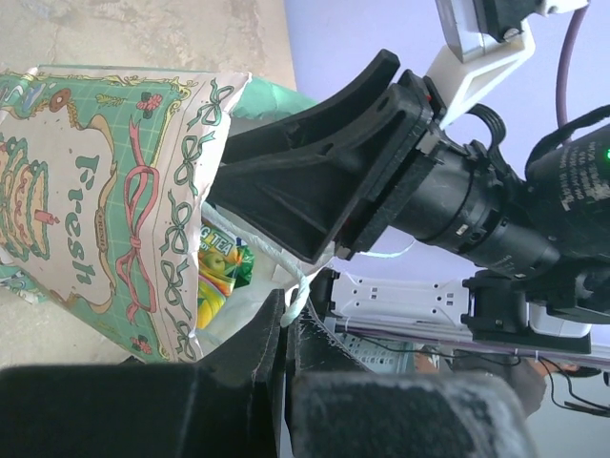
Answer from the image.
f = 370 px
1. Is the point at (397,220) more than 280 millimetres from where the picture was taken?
No.
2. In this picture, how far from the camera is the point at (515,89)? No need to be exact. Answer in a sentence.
From the look of it, the point at (515,89) is 647 millimetres from the camera.
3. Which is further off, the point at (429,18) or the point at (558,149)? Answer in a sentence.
Of the point at (429,18) and the point at (558,149), the more remote from the camera is the point at (429,18).
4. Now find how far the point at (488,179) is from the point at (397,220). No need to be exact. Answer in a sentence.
The point at (397,220) and the point at (488,179) are 51 millimetres apart.
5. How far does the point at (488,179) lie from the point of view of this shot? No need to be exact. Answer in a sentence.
The estimated depth of the point at (488,179) from the camera is 193 millimetres.
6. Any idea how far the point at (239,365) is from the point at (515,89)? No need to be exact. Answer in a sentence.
The actual distance between the point at (239,365) and the point at (515,89) is close to 740 millimetres.
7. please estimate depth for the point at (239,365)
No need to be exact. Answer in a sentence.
The camera sees the point at (239,365) at a depth of 74 millimetres.
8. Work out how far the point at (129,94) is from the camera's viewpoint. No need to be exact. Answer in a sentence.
From the lens, the point at (129,94) is about 224 millimetres away.
